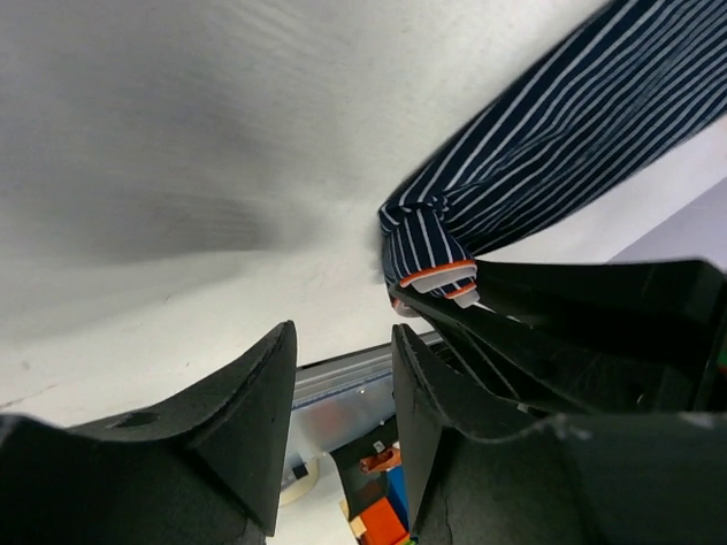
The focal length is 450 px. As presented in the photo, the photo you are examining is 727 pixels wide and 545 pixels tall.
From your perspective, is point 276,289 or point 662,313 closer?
point 662,313

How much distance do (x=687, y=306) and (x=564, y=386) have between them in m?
0.048

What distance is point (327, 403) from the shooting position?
47.3 centimetres

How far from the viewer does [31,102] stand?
0.263ft

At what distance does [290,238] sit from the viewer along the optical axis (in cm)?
16.5

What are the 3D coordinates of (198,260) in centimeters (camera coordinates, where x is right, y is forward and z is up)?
(-5.4, 14.7, 0.4)

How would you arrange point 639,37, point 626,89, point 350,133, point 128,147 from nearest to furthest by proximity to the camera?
point 128,147 < point 350,133 < point 639,37 < point 626,89

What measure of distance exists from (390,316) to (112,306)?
0.684 ft

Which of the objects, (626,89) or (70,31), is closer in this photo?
(70,31)

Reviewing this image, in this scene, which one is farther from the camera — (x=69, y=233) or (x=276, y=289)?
(x=276, y=289)

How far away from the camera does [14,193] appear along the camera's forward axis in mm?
93

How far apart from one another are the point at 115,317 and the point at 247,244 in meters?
0.050

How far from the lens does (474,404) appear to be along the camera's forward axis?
8.1 centimetres

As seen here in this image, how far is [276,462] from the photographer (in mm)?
112

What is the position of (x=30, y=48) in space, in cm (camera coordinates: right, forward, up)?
(-5.5, 7.3, 3.7)

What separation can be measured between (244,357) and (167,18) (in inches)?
2.86

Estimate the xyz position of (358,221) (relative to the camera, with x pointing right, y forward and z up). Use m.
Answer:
(-0.002, 0.181, 0.020)

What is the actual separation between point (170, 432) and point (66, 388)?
140 millimetres

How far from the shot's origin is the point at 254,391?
0.091m

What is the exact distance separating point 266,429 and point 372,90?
91 mm

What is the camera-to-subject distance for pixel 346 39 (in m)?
0.105

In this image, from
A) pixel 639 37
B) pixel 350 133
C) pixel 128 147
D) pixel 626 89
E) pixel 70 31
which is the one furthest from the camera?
pixel 626 89

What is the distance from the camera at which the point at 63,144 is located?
0.090 meters
